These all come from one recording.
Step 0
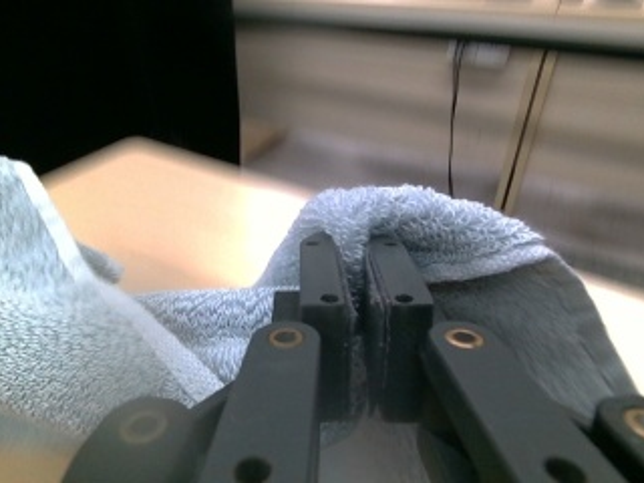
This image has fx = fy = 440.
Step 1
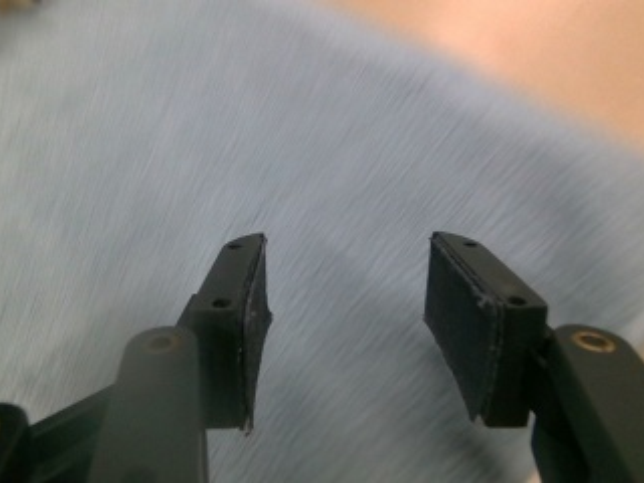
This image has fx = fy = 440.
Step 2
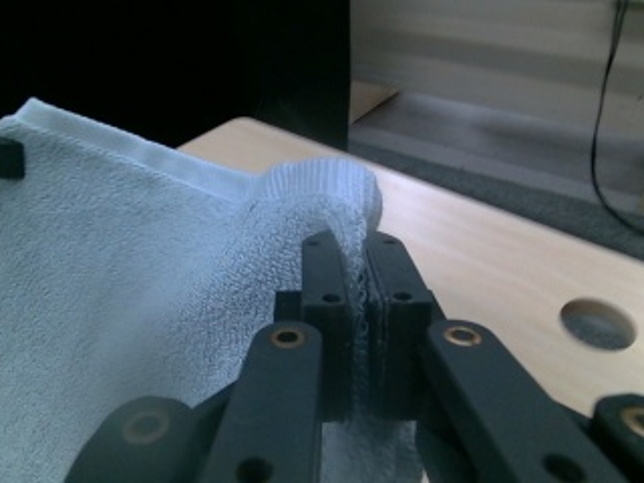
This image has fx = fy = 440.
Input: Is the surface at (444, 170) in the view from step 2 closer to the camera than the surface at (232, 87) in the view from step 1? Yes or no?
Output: no
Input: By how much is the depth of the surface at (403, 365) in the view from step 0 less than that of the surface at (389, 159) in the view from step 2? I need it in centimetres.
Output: 164.8 centimetres
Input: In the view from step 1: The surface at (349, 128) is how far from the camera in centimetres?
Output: around 18.0 centimetres
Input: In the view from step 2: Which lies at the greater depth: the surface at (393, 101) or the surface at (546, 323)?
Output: the surface at (393, 101)
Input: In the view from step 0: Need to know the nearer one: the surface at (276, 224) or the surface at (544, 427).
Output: the surface at (544, 427)
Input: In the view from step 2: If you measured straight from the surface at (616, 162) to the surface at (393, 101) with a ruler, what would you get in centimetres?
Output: around 97.4 centimetres
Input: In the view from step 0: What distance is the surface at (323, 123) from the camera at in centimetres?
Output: around 172.7 centimetres
